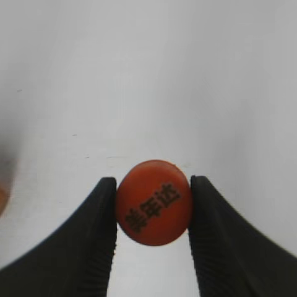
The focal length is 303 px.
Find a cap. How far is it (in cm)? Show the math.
Pixel: (154, 201)
Edges: (154, 159), (154, 246)
Apparent span = 246 − 159 = 87 px
Actual span ≈ 3.2 cm
Distance from the camera = focal length × actual span / apparent span = 303 × 3.2 / 87 = 11.1 cm
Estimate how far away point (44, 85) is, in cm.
39.0
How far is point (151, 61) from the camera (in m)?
0.391
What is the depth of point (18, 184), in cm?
37.9
